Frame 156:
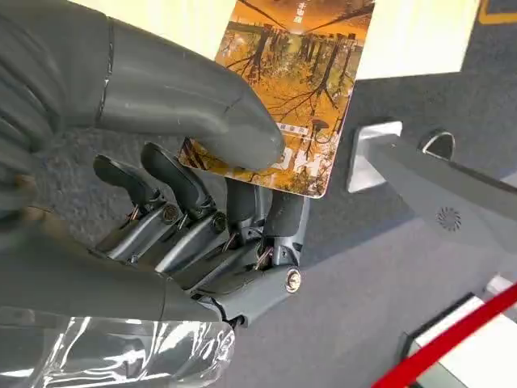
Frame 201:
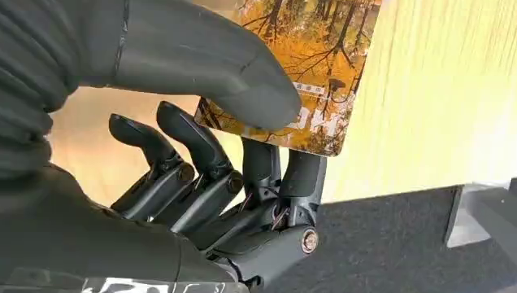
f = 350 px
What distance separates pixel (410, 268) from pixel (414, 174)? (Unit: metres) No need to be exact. Roughly 1.4 metres
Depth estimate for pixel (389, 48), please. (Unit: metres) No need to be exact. Roughly 0.2 metres
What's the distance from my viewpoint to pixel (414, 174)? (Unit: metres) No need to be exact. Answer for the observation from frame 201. Roughly 0.3 metres
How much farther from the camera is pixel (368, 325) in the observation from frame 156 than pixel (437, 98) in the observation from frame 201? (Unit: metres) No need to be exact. 2.3 metres
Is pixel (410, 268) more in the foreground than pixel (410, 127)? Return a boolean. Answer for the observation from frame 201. False
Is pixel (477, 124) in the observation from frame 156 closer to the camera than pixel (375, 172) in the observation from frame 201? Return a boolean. False
